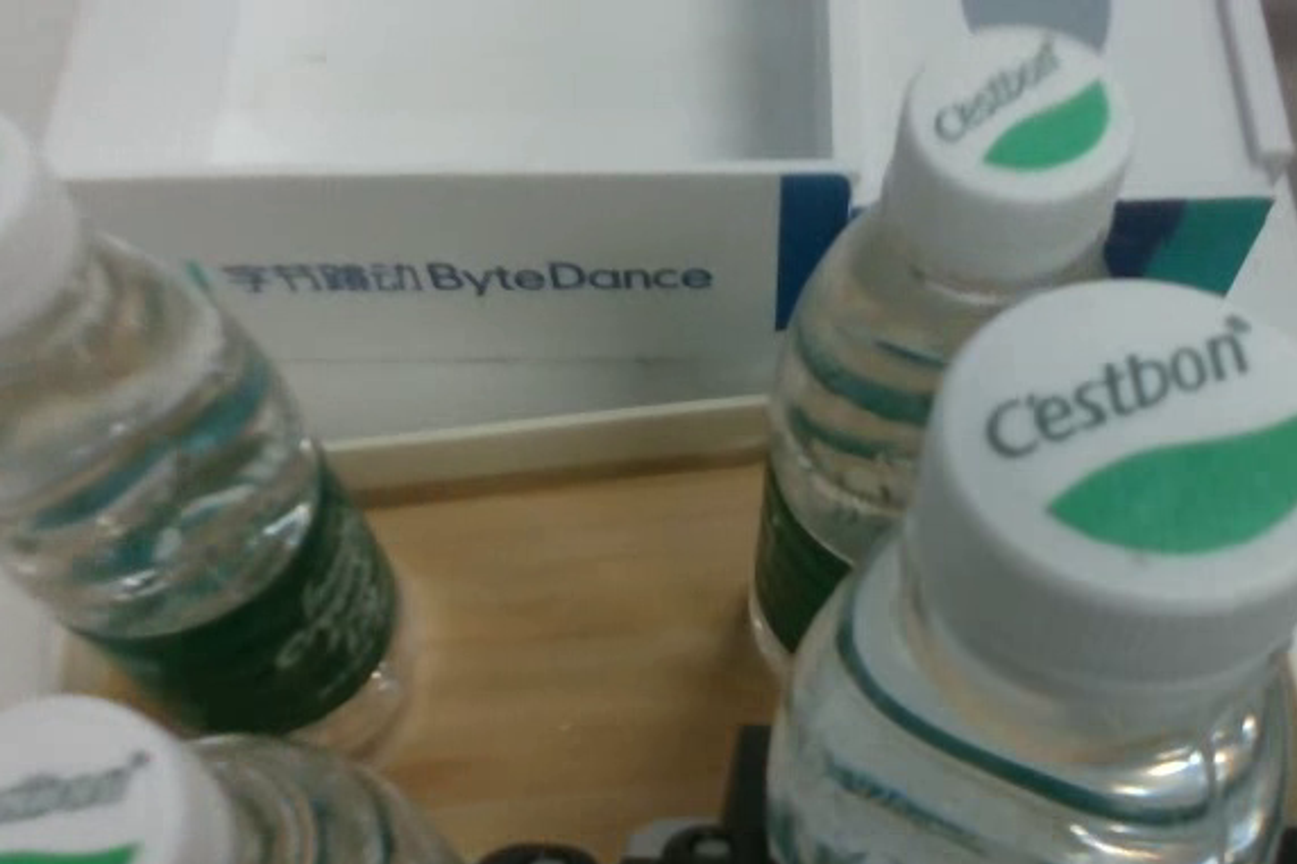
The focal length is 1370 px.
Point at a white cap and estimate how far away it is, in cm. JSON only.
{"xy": [1014, 134], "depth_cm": 18.8}
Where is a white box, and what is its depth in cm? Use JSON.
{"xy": [295, 202], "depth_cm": 33.4}
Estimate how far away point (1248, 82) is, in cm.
33.6
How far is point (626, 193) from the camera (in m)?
0.33
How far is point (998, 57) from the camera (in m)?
0.19
